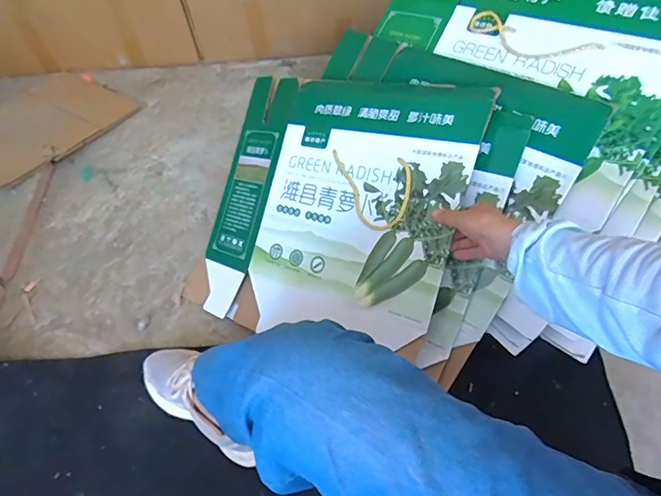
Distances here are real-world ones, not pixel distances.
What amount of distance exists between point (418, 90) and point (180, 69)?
74.7cm

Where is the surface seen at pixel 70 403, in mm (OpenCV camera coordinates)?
(-422, 252, 748)

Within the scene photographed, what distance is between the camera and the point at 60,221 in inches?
37.80

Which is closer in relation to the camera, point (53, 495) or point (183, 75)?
point (53, 495)

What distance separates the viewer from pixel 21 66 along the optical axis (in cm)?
119.2

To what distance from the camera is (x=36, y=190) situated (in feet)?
3.190

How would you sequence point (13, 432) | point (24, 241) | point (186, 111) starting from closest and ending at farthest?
point (13, 432)
point (24, 241)
point (186, 111)

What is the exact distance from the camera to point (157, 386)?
0.723m

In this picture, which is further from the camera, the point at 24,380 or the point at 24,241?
the point at 24,241

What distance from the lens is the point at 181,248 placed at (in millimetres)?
911

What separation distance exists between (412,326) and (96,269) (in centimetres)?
62.8

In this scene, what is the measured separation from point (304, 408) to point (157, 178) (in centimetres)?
83.0

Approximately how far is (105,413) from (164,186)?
1.567 feet

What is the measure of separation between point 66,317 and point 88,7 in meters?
0.733

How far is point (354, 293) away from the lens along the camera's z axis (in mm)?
700

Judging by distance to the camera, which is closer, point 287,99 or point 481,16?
point 481,16

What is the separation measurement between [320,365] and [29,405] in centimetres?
66.1

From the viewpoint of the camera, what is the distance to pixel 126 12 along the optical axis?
3.591ft

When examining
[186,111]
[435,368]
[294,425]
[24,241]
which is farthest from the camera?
[186,111]

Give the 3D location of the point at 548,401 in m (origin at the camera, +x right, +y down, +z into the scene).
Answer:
(0.341, 0.241, 0.723)

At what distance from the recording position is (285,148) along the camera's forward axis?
812 mm

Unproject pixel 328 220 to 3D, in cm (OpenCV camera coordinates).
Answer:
(-0.2, -4.5, 74.5)

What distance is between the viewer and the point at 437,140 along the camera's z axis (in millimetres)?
661
